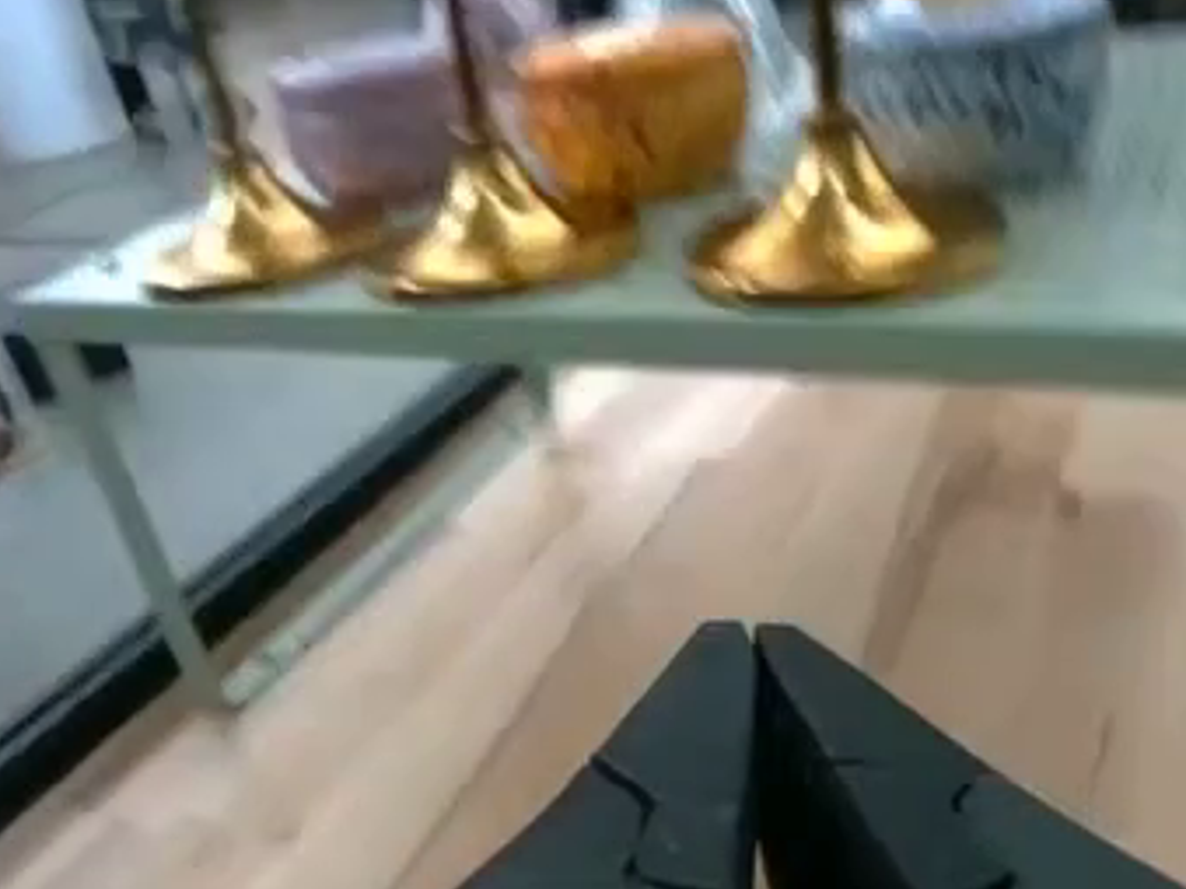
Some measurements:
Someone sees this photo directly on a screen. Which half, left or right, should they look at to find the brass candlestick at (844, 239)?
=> Right.
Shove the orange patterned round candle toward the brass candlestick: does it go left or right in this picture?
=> Right.
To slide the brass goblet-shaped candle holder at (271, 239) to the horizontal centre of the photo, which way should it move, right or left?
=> Right.
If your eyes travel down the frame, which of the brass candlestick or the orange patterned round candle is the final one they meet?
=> The brass candlestick.
